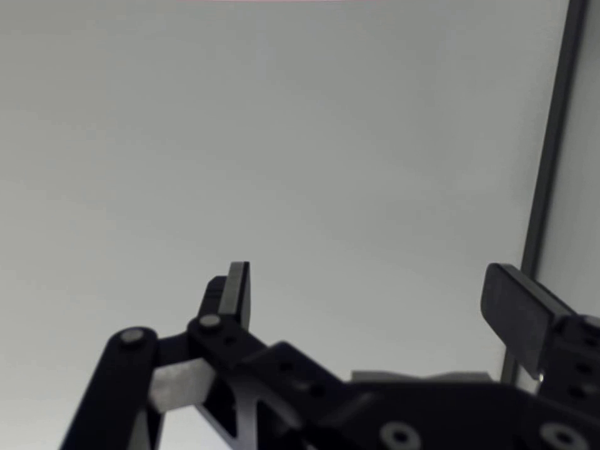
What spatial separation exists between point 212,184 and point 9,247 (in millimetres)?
240

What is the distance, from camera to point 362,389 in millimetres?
88

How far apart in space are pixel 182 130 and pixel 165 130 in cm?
1.8

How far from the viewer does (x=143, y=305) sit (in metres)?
0.455

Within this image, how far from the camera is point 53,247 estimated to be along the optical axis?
45.4 centimetres

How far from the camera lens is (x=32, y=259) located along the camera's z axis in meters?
0.457

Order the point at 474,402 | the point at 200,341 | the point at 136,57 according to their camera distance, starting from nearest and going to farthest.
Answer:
the point at 474,402
the point at 200,341
the point at 136,57

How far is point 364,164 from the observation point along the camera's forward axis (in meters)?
0.420

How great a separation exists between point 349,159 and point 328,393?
1.150ft

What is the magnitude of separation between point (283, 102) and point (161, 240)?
7.47 inches

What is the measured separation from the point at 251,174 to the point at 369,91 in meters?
0.139

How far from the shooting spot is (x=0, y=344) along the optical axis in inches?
18.70

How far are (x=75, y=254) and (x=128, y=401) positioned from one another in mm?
422

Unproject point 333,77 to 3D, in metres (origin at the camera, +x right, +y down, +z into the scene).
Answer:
(0.032, -0.141, 0.410)

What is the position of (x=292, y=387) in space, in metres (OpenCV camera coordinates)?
(-0.002, 0.033, 0.088)

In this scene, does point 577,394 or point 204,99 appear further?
point 204,99

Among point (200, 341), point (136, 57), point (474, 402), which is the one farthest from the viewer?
point (136, 57)

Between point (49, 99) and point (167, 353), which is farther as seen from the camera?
point (49, 99)

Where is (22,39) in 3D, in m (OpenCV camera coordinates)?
(-0.291, -0.194, 0.435)

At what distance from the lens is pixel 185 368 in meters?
0.108

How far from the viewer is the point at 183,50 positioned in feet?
1.376

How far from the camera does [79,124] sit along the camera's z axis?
43.5cm

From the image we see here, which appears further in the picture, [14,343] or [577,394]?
[14,343]
